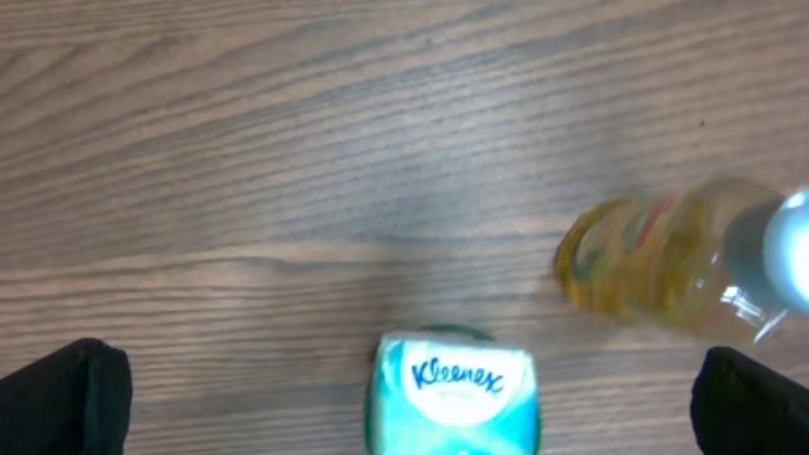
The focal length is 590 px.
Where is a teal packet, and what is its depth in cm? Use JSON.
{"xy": [450, 419], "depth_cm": 18.6}
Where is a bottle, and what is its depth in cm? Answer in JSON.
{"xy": [708, 259], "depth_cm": 16.9}
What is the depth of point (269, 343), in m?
0.296
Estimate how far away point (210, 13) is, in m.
0.324
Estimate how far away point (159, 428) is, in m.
0.289
